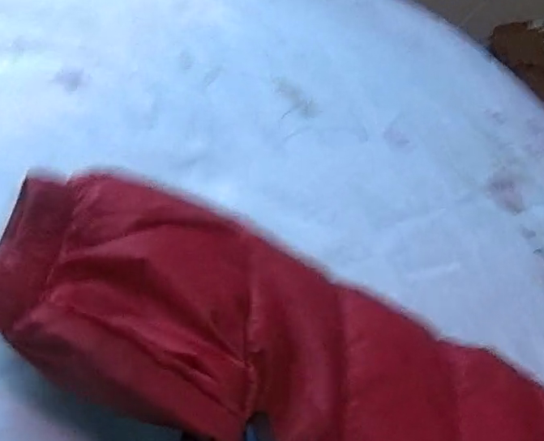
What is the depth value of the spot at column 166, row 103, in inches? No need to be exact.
Somewhere near 11 in.
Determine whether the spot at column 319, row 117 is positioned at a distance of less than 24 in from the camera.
Yes
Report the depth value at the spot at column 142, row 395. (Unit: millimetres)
125 mm, roughly.
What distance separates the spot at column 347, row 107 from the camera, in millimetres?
Depth: 359 mm.
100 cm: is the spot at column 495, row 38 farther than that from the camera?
Yes
